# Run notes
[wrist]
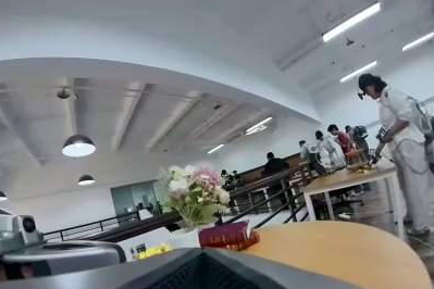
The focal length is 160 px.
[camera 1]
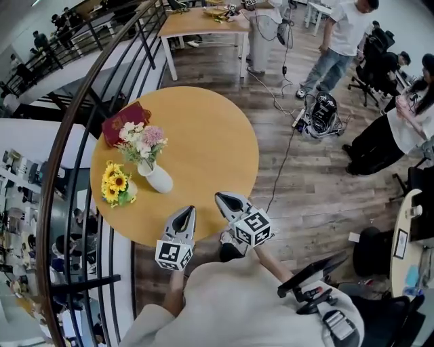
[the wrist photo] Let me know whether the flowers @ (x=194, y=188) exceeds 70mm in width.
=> yes
